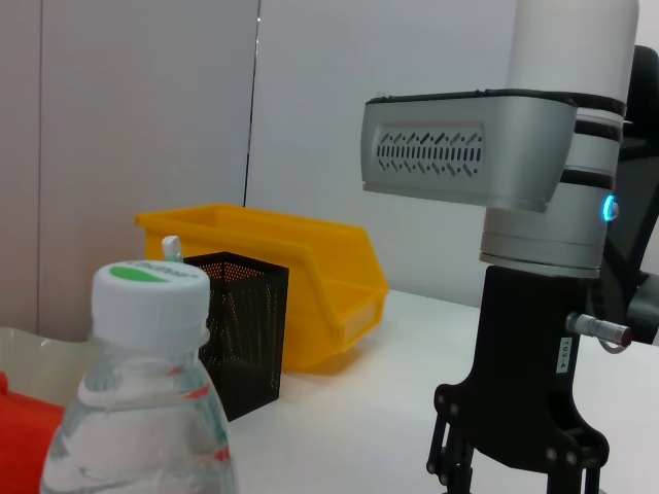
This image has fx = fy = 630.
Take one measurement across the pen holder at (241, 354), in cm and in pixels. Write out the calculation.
Actual size ≈ 12.5 cm
Edges: (234, 254), (257, 408)
Size in pixels = √((257 - 234)² + (408 - 254)²) = 156 px
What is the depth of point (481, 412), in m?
0.267
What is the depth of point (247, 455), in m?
0.422
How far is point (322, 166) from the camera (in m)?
0.917
